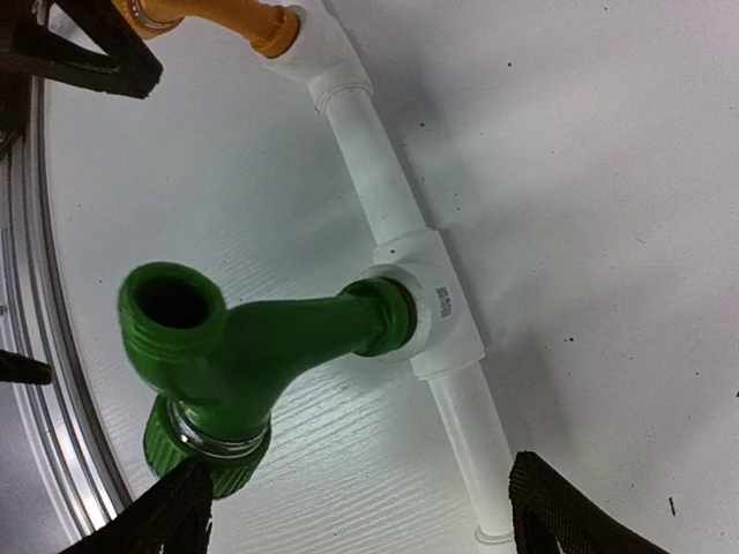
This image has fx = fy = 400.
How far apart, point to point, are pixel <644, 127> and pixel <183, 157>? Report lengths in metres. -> Around 0.299 m, point to point.
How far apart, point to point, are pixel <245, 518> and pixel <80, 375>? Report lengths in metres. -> Around 0.168 m, point to point.
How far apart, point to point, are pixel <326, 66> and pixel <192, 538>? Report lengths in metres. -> Around 0.210 m, point to point.
